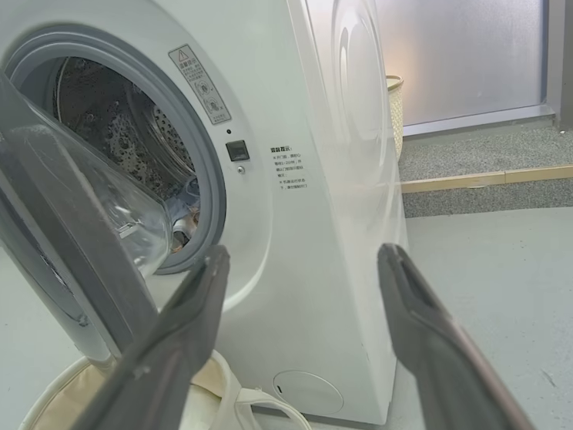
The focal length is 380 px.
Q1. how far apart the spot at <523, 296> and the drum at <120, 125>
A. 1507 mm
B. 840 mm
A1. B

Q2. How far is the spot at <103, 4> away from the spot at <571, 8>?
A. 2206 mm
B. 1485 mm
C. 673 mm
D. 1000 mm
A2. D

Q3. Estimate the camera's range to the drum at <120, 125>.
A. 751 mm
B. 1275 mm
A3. A

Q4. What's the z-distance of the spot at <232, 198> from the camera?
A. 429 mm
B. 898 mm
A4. A

